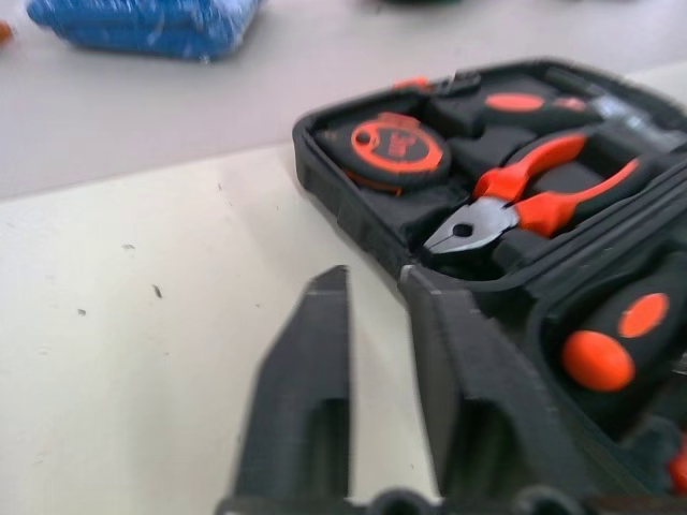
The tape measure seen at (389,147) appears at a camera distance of 20.6 centimeters.
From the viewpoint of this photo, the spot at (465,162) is 21.4 centimeters away.
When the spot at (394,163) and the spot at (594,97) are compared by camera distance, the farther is the spot at (594,97).
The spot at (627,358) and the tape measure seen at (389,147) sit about 13.2 centimeters from each other.
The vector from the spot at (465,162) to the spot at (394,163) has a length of 4.2 centimeters.
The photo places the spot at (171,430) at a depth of 13.1 centimeters.
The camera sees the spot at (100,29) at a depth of 29.7 centimeters.
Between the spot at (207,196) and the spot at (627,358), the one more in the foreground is the spot at (627,358).
